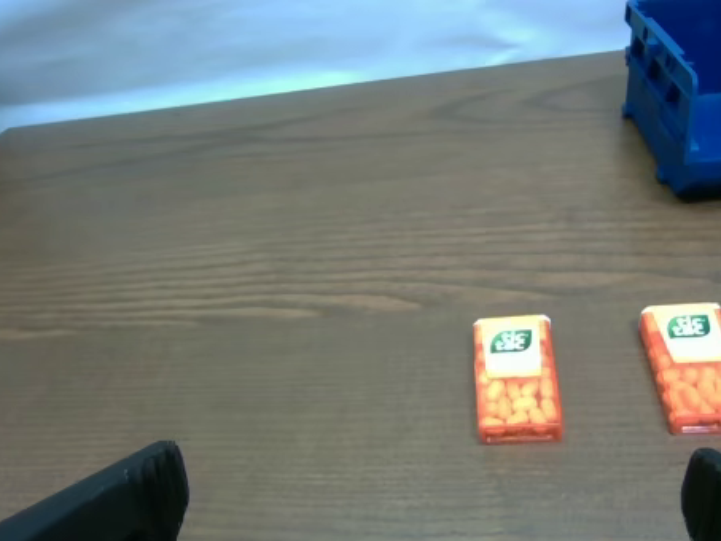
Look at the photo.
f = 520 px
**Measure the gap from the fingertips to the orange candy box near (709, 392). Roughly is fine. Don't use digits.**
one hundred seventy-four millimetres

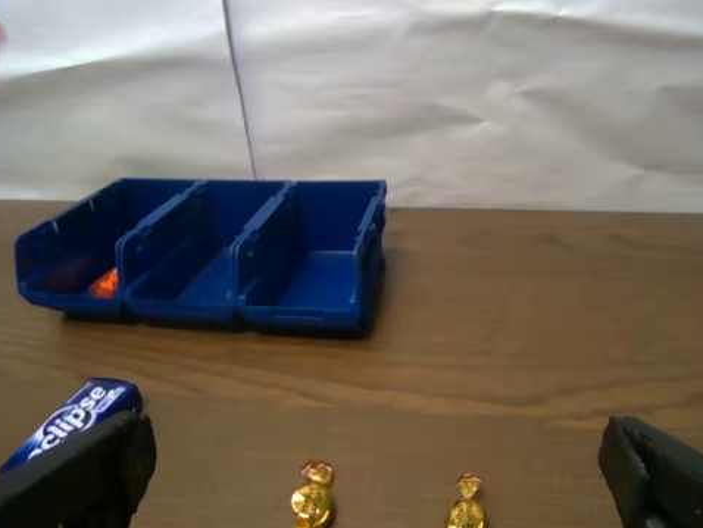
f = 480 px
**Measure the gap from the fingertips to the blue mint pack near (109, 396). Roughly is fine. Don't use digits.**
two hundred eighty-five millimetres

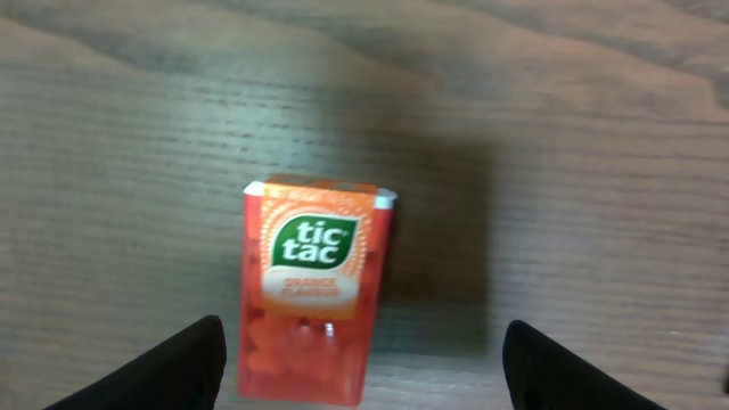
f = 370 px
**Measure the gap from the fingertips to the orange candy box near (317, 220). Roughly is fine. Don't use digits.**
thirty-four millimetres

